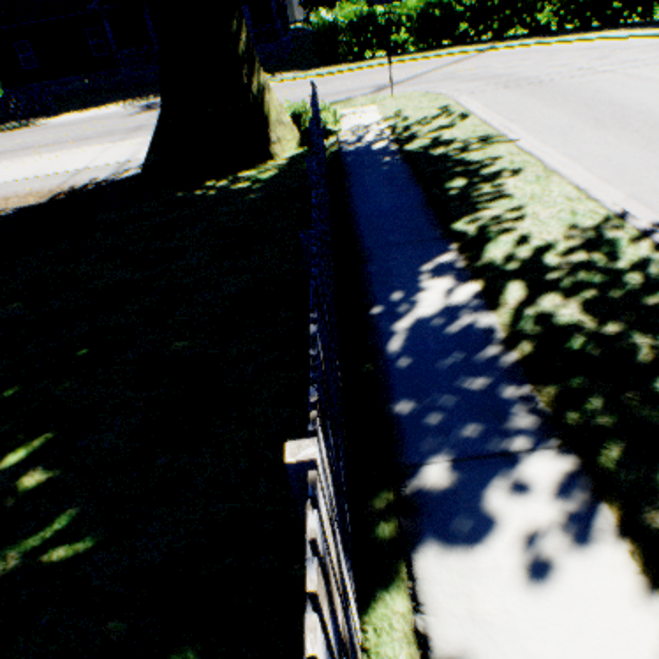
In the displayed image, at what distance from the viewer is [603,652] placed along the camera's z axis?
235cm

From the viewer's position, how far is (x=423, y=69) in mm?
22662

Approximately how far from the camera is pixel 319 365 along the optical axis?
9.25ft

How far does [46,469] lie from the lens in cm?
442

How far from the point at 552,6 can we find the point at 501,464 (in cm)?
2787

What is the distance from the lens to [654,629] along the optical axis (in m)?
2.41

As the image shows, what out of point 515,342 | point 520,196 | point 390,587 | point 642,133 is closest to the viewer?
point 390,587

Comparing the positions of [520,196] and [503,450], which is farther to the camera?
[520,196]

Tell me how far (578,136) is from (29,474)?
10395 mm

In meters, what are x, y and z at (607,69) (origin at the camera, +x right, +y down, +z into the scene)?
(7.59, -6.94, 16.18)

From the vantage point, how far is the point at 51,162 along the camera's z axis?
17310 millimetres

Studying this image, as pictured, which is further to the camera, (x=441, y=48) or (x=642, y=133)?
(x=441, y=48)

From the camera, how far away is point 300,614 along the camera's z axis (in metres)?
2.90

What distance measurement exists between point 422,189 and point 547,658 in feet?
24.8

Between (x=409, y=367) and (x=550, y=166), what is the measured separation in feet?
18.9

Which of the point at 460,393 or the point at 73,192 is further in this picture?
the point at 73,192

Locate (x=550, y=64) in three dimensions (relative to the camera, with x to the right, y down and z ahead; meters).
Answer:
(6.95, -8.12, 18.61)

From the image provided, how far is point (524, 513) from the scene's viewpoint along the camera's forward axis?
3.13m

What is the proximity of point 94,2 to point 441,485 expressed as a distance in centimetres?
4006

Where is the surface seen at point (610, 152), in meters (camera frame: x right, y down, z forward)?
(4.58, -2.81, 9.47)

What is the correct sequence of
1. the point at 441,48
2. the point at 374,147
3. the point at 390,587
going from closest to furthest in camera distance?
the point at 390,587 < the point at 374,147 < the point at 441,48

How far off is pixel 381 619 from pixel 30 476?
3.12m

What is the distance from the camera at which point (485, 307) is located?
17.6ft
